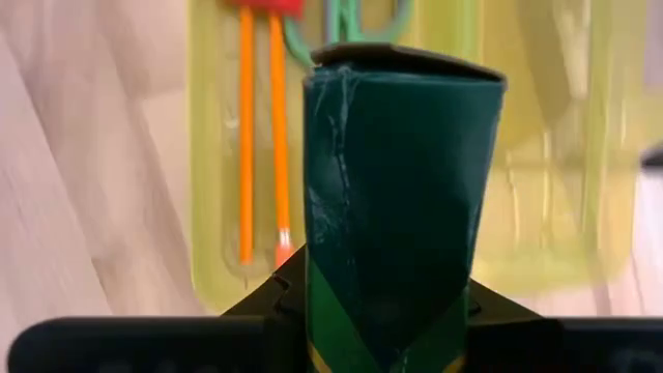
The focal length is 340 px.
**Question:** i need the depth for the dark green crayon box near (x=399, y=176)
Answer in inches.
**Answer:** 2 inches

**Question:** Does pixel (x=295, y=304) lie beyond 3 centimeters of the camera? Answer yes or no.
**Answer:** yes

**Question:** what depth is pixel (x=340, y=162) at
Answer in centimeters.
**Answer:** 5 centimeters

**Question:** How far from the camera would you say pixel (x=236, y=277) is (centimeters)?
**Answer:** 20 centimeters

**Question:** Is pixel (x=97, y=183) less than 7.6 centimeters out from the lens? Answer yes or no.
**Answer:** no

